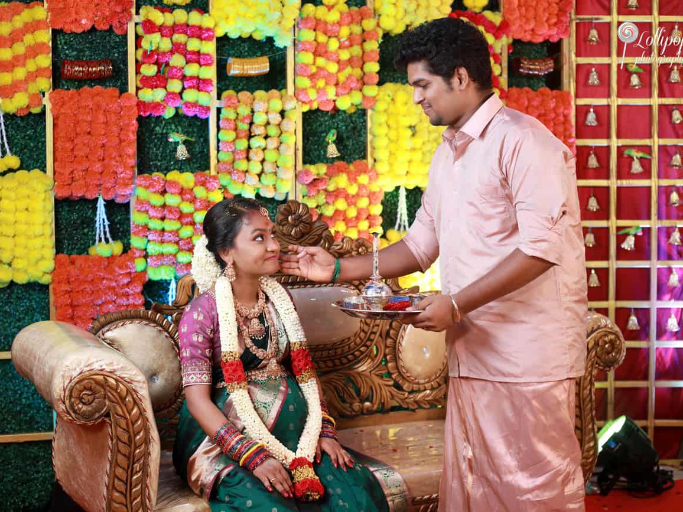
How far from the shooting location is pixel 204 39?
455 cm

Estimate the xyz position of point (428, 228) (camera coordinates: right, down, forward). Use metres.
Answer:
(0.32, -0.10, 2.76)

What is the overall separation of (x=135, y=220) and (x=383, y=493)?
7.78 feet

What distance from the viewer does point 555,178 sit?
2.18 metres

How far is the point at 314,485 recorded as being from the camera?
101 inches

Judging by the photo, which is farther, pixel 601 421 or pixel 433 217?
pixel 601 421

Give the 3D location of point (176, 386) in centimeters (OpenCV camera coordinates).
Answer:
(-70, 55, 319)

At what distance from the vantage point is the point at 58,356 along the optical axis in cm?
257

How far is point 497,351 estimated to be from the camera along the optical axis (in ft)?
7.50

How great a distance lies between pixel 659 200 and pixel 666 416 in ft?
4.87

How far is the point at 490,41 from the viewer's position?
4.91 m

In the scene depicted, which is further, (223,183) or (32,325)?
(223,183)

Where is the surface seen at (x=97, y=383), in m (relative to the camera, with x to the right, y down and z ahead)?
(-0.80, 0.42, 2.47)

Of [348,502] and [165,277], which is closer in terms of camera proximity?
[348,502]

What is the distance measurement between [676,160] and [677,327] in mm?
1128

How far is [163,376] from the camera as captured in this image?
3159mm

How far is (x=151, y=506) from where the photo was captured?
258 cm

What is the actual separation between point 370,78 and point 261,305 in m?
2.32

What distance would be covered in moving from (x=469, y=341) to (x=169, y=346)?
1410mm

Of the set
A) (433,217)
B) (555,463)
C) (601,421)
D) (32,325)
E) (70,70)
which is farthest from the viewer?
(601,421)

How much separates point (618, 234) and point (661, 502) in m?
1.79

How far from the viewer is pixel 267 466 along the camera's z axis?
8.31 ft

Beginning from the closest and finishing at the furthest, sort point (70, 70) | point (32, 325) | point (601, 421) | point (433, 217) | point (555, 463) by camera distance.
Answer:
point (555, 463)
point (433, 217)
point (32, 325)
point (70, 70)
point (601, 421)
